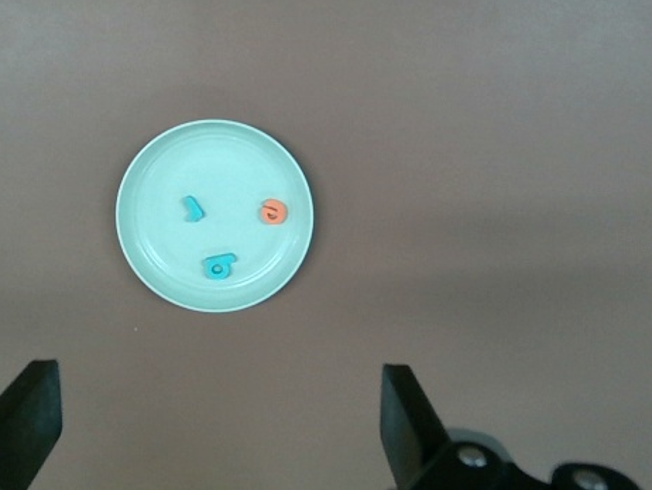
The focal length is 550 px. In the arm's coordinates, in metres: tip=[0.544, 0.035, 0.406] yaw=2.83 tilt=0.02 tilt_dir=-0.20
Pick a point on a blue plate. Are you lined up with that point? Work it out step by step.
Blue plate: pixel (216, 213)
Going straight down, the gripper lands at: (255, 188)
Gap right in the picture: about -0.040 m
Gap up in the picture: about -0.026 m
Picture right, in the arm's axes = (cos(yaw), sin(yaw)) = (cos(2.83), sin(2.83)) = (-0.952, 0.307)
Picture up, in the arm's axes = (-sin(yaw), cos(yaw)) = (-0.307, -0.952)
Move = gap right * picture right + gap up * picture up = -0.040 * (-0.952, 0.307) + (-0.026) * (-0.307, -0.952) = (0.046, 0.012) m
Target = tip + move = (0.544, 0.035) + (0.046, 0.012) = (0.590, 0.047) m
Distance to move = sqrt(0.046^2 + 0.012^2) = 0.048 m
Lined up (within 0.02 m)? 0.048 >= 0.02, so no
